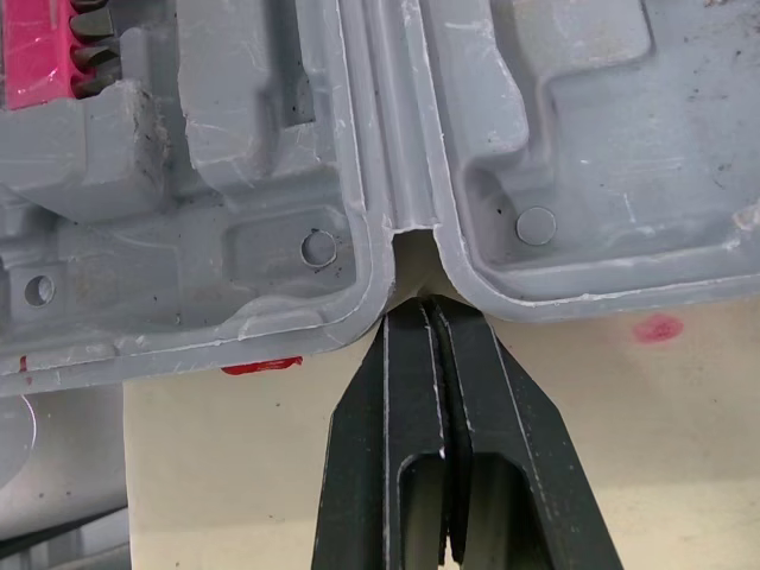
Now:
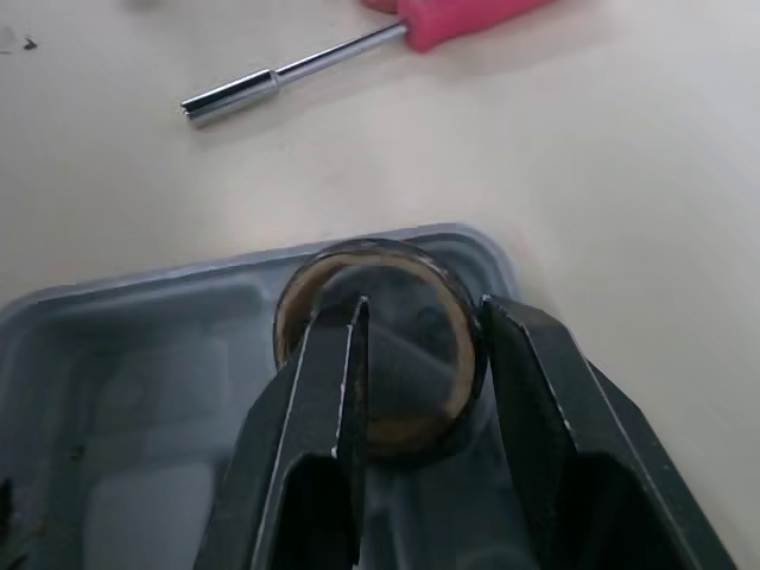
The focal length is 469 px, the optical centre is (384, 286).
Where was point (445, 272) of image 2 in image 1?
moved
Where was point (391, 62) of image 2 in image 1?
out of view
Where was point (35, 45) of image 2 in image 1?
out of view
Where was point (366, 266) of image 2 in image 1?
moved
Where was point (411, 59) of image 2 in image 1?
out of view
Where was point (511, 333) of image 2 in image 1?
on the gripper
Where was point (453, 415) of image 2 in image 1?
moved
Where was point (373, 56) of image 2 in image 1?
out of view
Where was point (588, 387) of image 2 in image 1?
on the gripper
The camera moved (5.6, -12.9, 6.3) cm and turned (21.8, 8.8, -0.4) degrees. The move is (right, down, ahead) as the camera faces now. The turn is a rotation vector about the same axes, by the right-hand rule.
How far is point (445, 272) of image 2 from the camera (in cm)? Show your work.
Same point in image 1: it moved, so can't triangulate
Depth ~ 9.3 cm
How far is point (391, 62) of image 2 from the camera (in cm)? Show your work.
Same point in image 1: out of view, so can't triangulate
Depth ~ 15.5 cm
